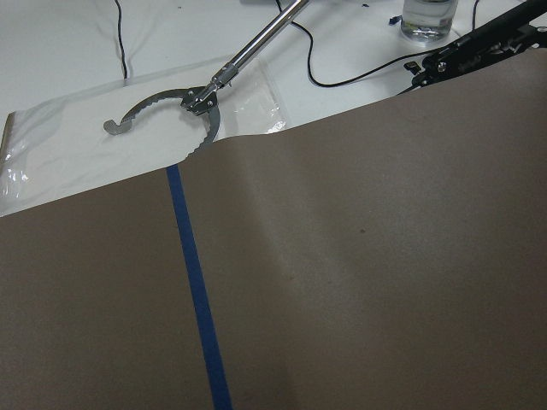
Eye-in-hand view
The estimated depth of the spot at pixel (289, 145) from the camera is 0.335 m.
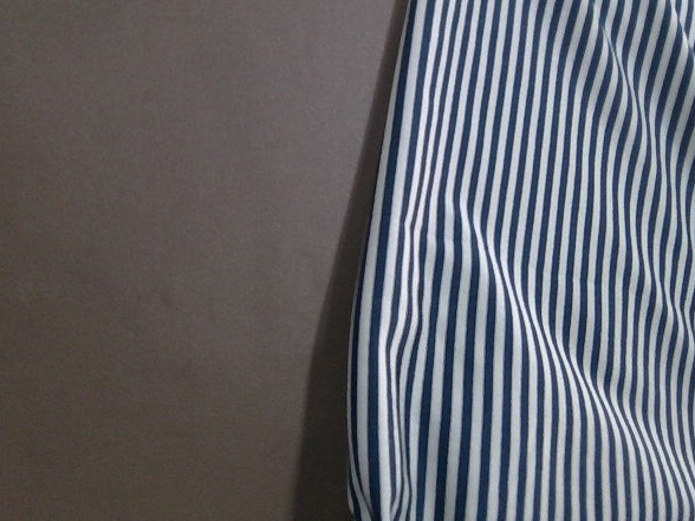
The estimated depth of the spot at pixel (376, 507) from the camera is 0.147 m.
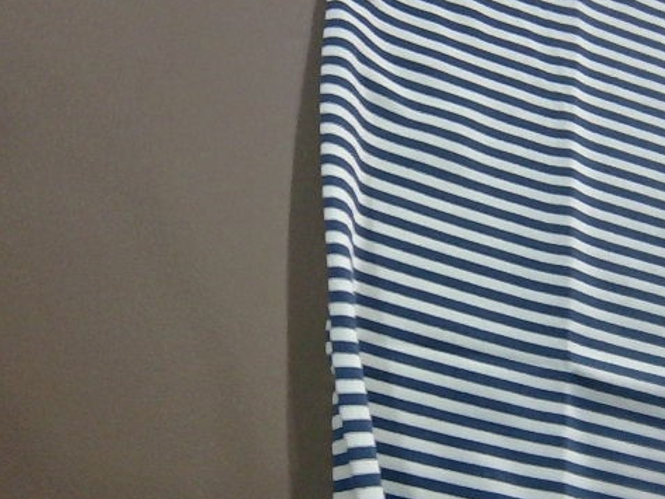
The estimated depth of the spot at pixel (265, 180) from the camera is 0.188 m.
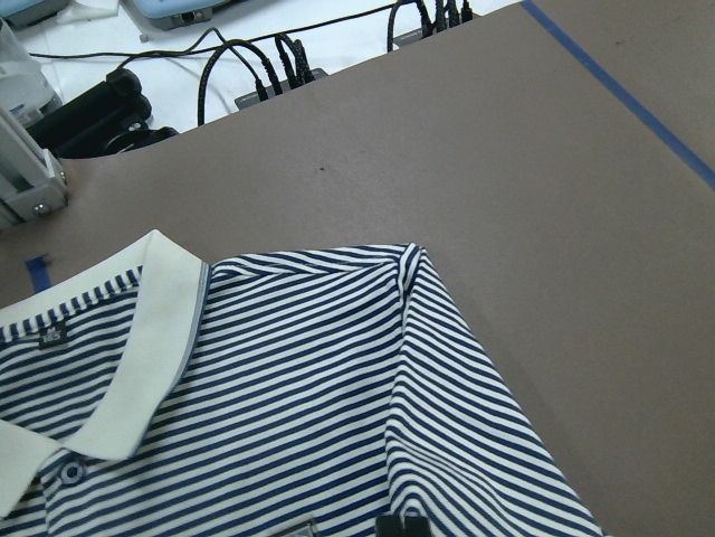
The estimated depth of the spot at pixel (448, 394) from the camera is 0.246 m.
